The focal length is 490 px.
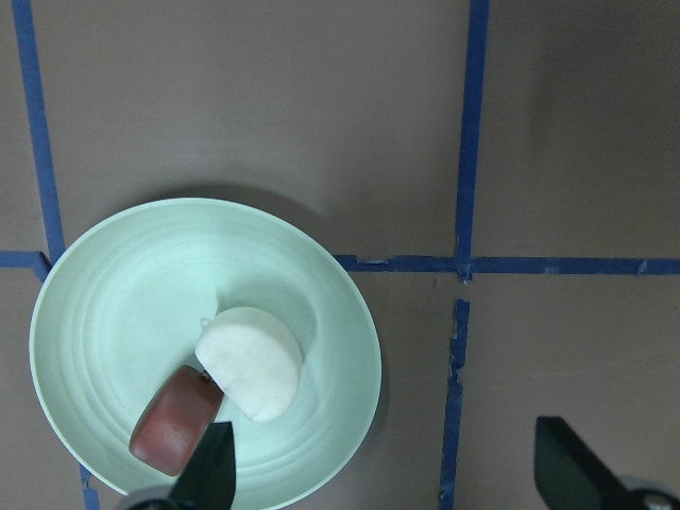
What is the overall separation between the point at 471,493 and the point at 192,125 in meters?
0.293

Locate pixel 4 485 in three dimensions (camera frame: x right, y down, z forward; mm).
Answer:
(-231, 157, 332)

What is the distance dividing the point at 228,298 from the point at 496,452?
20.0 cm

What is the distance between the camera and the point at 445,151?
0.274m

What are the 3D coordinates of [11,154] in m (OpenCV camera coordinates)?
(-0.188, -0.056, 0.276)

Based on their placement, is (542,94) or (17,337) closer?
(542,94)

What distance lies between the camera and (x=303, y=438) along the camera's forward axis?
0.314m

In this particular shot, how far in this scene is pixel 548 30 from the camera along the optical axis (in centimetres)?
25.8

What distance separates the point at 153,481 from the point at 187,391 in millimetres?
77

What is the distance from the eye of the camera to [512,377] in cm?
30.9

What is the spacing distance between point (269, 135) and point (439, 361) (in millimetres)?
170

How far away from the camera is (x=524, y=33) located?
259 mm

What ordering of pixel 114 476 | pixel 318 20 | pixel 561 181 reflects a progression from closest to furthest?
1. pixel 318 20
2. pixel 561 181
3. pixel 114 476

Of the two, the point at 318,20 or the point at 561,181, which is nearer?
the point at 318,20

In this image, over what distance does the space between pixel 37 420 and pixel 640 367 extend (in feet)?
1.270

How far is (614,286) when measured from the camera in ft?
0.963

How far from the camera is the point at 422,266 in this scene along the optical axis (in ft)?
0.954

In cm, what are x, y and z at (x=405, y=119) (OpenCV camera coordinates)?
(3.3, -7.4, 27.0)

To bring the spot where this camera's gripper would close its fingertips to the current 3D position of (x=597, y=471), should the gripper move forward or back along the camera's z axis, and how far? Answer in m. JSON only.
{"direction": "back", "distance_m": 0.046}

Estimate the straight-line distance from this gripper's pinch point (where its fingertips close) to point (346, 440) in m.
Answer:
0.149

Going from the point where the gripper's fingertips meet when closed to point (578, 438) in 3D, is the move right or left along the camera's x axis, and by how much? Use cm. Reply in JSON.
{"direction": "right", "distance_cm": 5.0}

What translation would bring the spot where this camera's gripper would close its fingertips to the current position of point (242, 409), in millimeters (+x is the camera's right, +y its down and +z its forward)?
(-69, 28, 113)

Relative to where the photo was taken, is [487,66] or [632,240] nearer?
[487,66]

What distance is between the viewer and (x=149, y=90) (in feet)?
0.875

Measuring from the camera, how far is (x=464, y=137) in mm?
272

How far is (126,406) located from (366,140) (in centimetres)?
22.0

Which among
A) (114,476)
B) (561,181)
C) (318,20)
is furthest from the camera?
(114,476)
